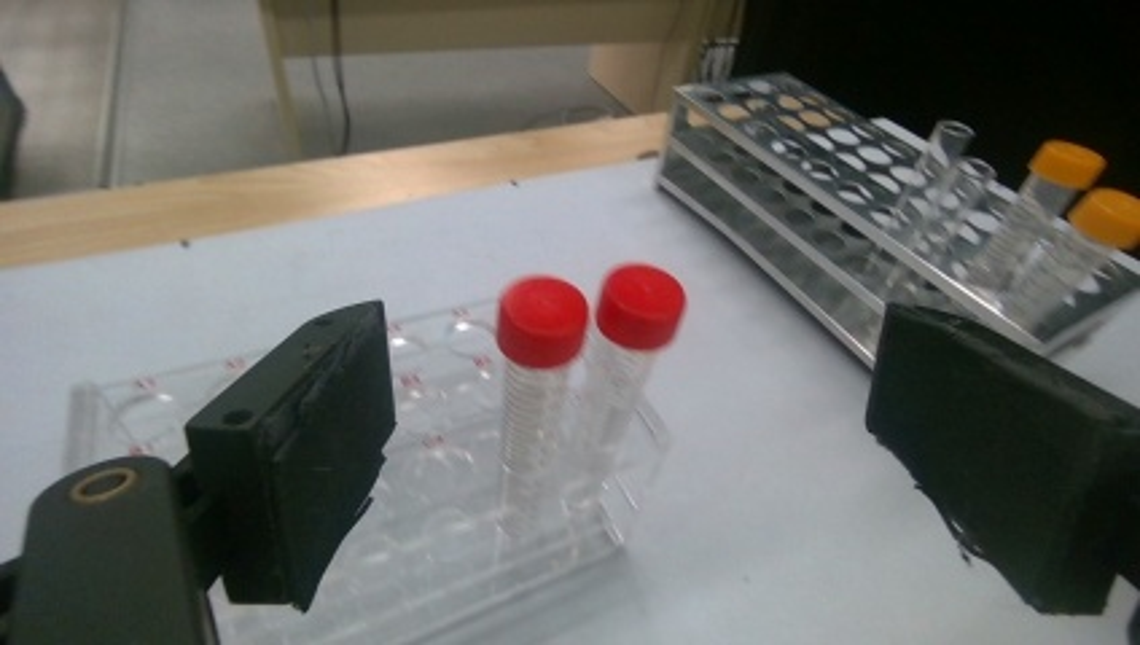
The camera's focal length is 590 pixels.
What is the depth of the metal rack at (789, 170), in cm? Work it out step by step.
Actual size ~ 24.1 cm
Edges: (670, 134), (1063, 345)
Apparent size = sqrt((1063 - 670)**2 + (345 - 134)**2) = 446 px
Distance from the camera = focal length * actual size / apparent size = 590 * 24.1 / 446 = 31.9 cm
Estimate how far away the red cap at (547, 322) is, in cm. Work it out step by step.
Actual size ~ 2.0 cm
Edges: (498, 322), (587, 322)
Apparent size = 587 - 498 = 89 px
Distance from the camera = focal length * actual size / apparent size = 590 * 2.0 / 89 = 13.3 cm
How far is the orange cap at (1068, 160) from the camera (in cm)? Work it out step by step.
Actual size ~ 1.8 cm
Edges: (1057, 184), (1077, 145)
Apparent size = sqrt((1077 - 1057)**2 + (184 - 145)**2) = 44 px
Distance from the camera = focal length * actual size / apparent size = 590 * 1.8 / 44 = 24.1 cm
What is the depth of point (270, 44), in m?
1.31
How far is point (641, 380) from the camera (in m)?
0.15
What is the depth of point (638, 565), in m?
0.22
